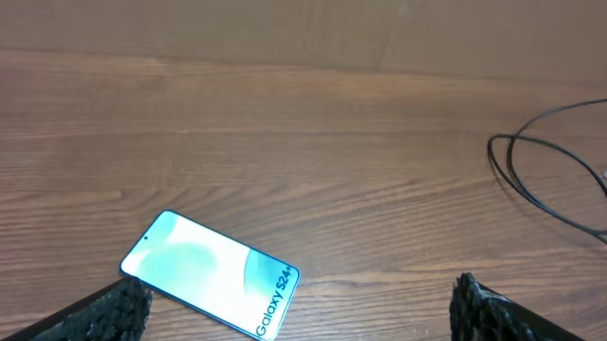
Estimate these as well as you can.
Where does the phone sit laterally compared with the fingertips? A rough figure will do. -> For the phone: 10 cm left.
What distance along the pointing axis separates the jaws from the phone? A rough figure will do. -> 17 cm ahead.
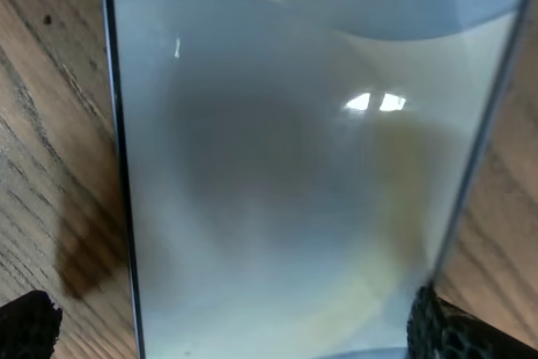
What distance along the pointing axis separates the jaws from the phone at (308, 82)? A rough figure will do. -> 1 cm ahead.
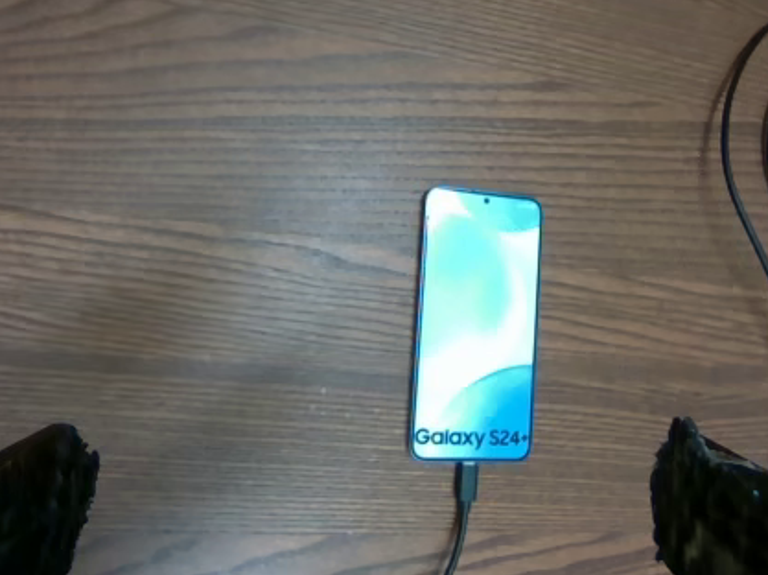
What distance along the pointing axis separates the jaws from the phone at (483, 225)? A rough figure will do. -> 26 cm ahead.
